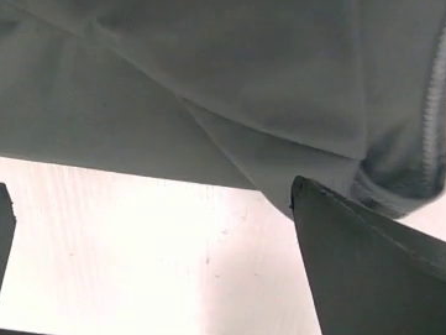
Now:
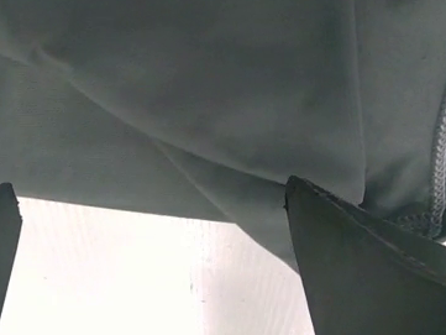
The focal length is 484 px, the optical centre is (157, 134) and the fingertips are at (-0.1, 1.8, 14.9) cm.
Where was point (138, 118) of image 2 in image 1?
[175, 82]
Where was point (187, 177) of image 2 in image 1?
[213, 140]
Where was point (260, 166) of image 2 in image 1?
[278, 126]
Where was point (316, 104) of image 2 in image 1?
[325, 71]
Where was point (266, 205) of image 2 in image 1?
[282, 166]
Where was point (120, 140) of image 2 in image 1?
[154, 107]
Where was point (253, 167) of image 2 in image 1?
[272, 127]
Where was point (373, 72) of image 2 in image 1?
[372, 47]
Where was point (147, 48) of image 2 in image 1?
[185, 23]
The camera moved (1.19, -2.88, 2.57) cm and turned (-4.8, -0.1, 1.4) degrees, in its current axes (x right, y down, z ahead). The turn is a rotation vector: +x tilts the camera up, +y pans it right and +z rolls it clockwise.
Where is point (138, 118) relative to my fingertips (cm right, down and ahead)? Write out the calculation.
In image 1: (175, 82)
Lens distortion: small
With the camera's turn undone = (175, 82) rotated by (4.8, 0.1, -1.4) degrees = (174, 40)
Shift in y = 40 - 118 = -78 px
Pixels from centre = 40 - 134 = -94 px
Depth = (focal length * move down - pixels from centre * move ahead) / shift = (484 * (-2.88) - (-94) * 2.57) / (-78) = (-1393.92 - (-241.58)) / (-78) = -1152.34 / (-78) = 14.8 cm
Right of the camera = (x - centre x) * depth / focal length = (138 - 157) * 14.8 / 484 = -0.6 cm
Down from the camera = (y - centre y) * depth / focal length = (118 - 134) * 14.8 / 484 = -0.5 cm
From the fingertips = (right, down, depth) - fingertips = (-0.6, -0.5, 14.8) - (-0.1, 1.8, 14.9) = (-0.5, -2.3, -0.1) cm
Between the fingers? no
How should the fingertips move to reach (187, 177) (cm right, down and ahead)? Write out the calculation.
In image 1: (213, 140)
Lens distortion: small
With the camera's turn undone = (213, 140) rotated by (4.8, 0.1, -1.4) degrees = (214, 98)
Shift in y = 98 - 177 = -79 px
Pixels from centre = 98 - 134 = -36 px
Depth = (focal length * move down - pixels from centre * move ahead) / shift = (484 * (-2.88) - (-36) * 2.57) / (-79) = (-1393.92 - (-92.52)) / (-79) = -1301.4 / (-79) = 16.5 cm
Right of the camera = (x - centre x) * depth / focal length = (187 - 157) * 16.5 / 484 = 1.0 cm
Down from the camera = (y - centre y) * depth / focal length = (177 - 134) * 16.5 / 484 = 1.5 cm
From the fingertips = (right, down, depth) - fingertips = (1.0, 1.5, 16.5) - (-0.1, 1.8, 14.9) = (1.1, -0.3, 1.6) cm
Between the fingers? maybe
